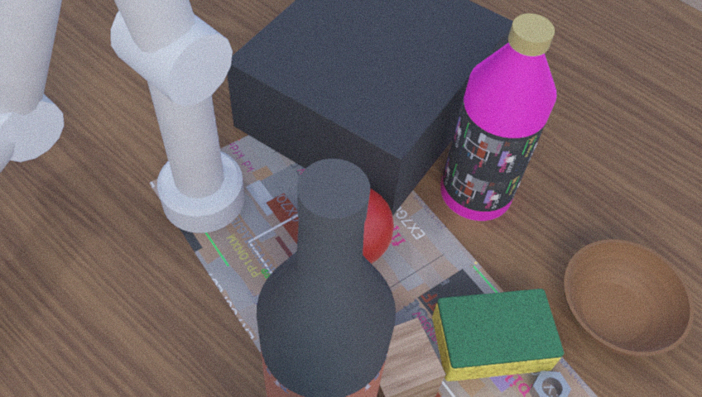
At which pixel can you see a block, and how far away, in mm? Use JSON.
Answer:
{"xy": [411, 364], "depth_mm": 510}

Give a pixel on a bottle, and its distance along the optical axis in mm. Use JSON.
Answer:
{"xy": [500, 122], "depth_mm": 532}

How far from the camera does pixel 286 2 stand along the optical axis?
0.797 m

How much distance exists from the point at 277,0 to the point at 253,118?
0.208 metres

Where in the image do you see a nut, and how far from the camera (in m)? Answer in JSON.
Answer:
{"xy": [552, 380], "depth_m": 0.551}

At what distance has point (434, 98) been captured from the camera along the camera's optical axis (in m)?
0.604

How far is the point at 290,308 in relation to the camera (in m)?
0.344

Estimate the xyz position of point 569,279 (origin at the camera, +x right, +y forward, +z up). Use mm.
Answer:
(183, 585, -68)

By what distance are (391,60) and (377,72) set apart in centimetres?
2.0

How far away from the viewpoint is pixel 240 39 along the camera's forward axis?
0.759m

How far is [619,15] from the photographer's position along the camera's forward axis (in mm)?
816

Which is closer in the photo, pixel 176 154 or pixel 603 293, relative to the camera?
pixel 176 154

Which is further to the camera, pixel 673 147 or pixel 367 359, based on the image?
pixel 673 147

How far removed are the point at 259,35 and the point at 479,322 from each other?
32.0 cm

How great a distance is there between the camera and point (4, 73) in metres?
0.480

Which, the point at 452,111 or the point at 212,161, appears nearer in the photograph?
the point at 212,161

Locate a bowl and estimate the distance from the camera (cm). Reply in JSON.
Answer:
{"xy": [627, 298], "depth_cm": 60.1}

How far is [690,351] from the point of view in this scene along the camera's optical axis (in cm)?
58.1

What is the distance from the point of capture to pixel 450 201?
641mm

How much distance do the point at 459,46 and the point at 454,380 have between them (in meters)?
0.298

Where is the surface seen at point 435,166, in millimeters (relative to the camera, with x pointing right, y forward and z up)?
(81, 675, 31)
